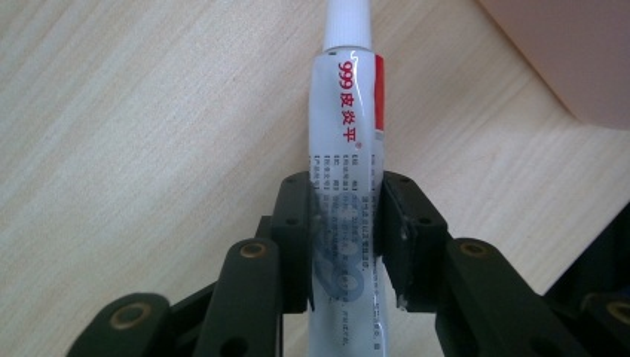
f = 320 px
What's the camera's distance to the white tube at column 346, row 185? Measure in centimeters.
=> ~9.2 cm
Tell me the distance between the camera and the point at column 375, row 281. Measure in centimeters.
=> ~9.3 cm
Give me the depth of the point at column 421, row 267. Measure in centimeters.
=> ~7.6 cm
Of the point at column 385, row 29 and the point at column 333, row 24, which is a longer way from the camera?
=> The point at column 385, row 29
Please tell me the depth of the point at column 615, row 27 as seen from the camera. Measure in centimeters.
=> ~9.4 cm
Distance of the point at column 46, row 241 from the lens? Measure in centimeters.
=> ~11.6 cm
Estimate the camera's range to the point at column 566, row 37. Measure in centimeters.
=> ~10.8 cm
